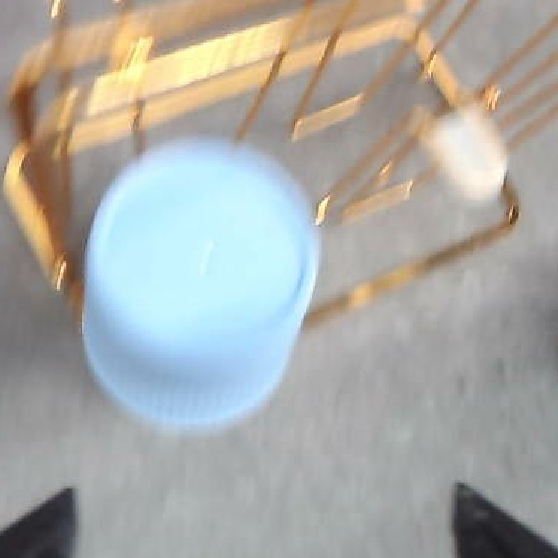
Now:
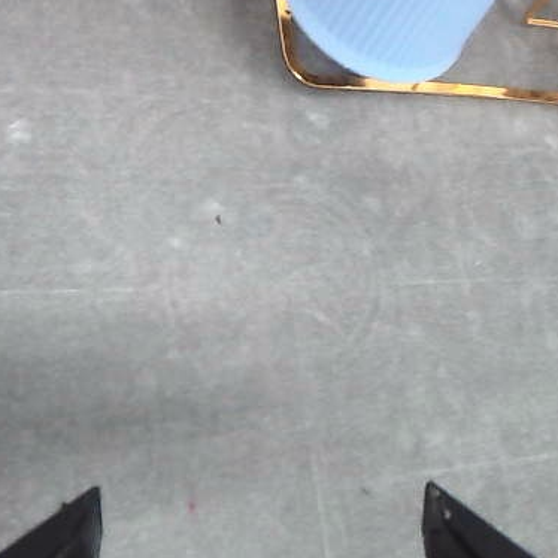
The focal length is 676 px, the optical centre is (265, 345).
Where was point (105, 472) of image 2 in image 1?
out of view
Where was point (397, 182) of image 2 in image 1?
[263, 452]
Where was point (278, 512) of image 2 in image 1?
out of view
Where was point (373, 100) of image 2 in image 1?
hidden
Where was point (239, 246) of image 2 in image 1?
out of view
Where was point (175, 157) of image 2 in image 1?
hidden
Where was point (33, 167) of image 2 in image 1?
out of view
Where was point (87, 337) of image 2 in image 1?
out of view
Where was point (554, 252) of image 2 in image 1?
[434, 443]
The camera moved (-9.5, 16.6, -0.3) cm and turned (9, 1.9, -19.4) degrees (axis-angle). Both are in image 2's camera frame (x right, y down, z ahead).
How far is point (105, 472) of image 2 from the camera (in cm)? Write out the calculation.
In image 1: out of view, so can't triangulate
Depth ≈ 23.7 cm
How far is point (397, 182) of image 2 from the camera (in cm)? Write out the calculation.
In image 1: (263, 452)
Lens distortion: small
Corrected for the turn = (263, 452) rotated by (-9, -1.9, 19.4) degrees = (185, 552)
Disparity in y = 552 − 182 = 370 px
Pixels from centre = 552 − 345 = 207 px
Depth = (focal length × move down − pixels from centre × move ahead) / disparity = (676 × 16.6 − 207 × (-0.3)) / 370 = (11221.6 − (-62.1)) / 370 = 11283.7 / 370 = 30.5 cm
